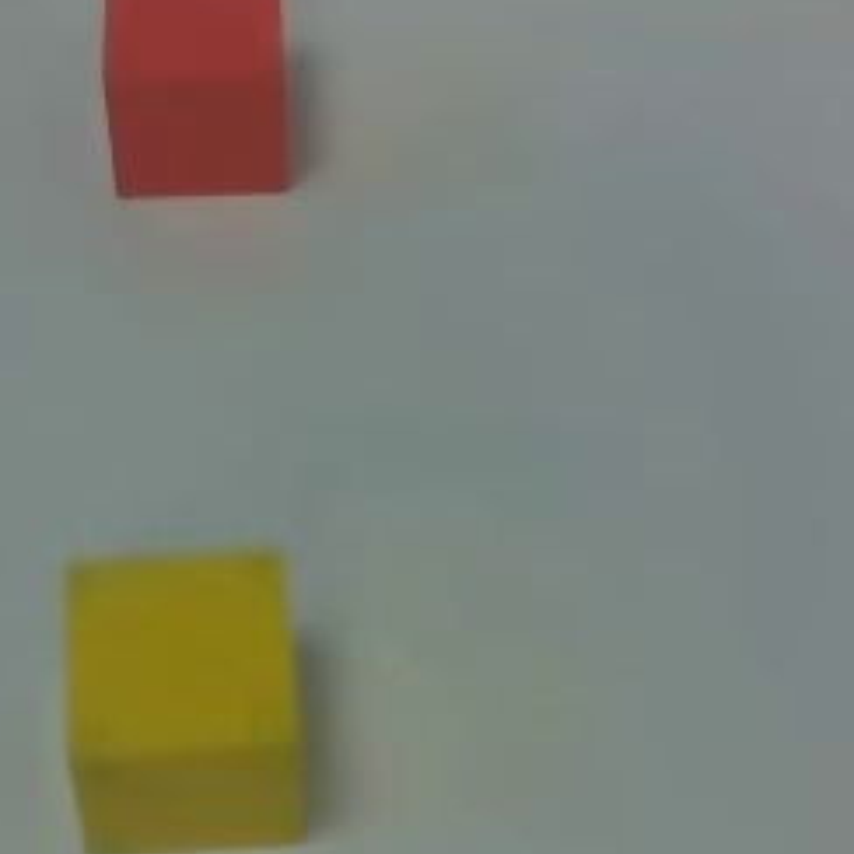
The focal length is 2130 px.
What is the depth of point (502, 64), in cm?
52.4
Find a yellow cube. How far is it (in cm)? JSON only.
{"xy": [187, 698], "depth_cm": 37.3}
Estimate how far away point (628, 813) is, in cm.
39.5
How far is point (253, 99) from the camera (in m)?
0.474
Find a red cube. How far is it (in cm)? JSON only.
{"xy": [197, 68], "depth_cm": 46.6}
